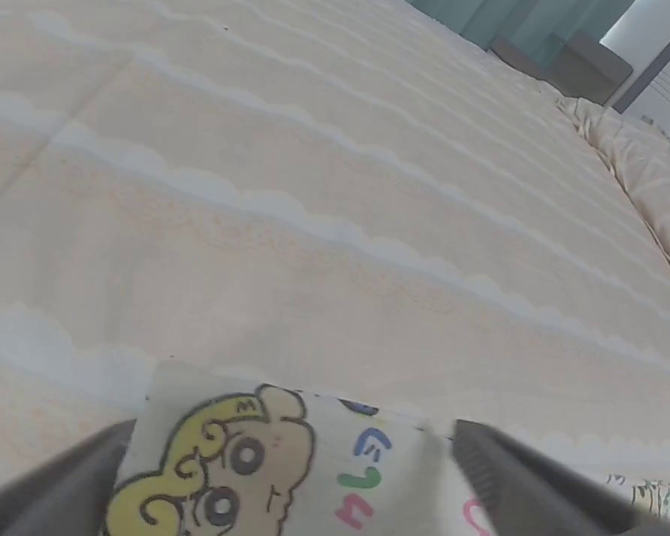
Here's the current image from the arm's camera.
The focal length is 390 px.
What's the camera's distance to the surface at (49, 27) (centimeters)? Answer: 14.4 cm
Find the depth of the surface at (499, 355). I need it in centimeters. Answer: 16.6 cm
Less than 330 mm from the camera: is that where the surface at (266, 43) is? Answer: Yes
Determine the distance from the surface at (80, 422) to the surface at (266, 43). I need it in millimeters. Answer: 262 mm
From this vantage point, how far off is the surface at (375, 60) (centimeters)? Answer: 34.3 cm
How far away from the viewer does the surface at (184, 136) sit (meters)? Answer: 0.148 m
